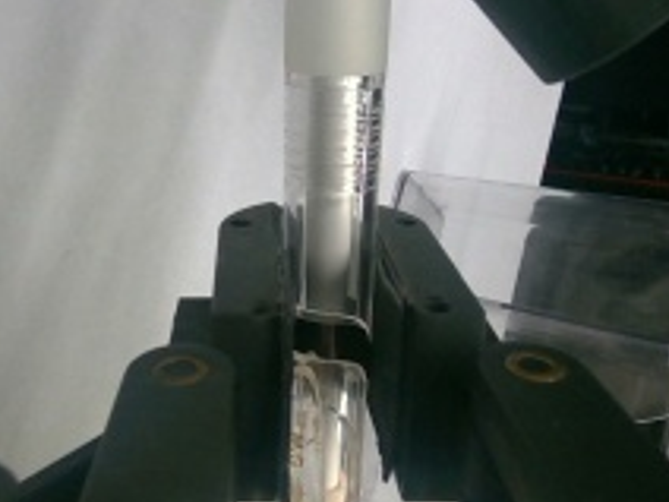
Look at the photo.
- I'd like the distance from the camera to the spot at pixel (86, 276).
- About 12.7 centimetres
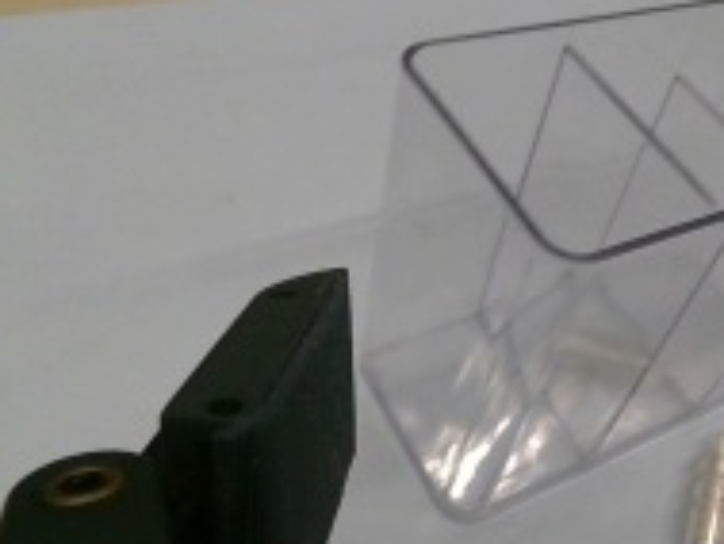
- I'd like the distance from the camera to the spot at pixel (404, 40).
- About 34.7 centimetres
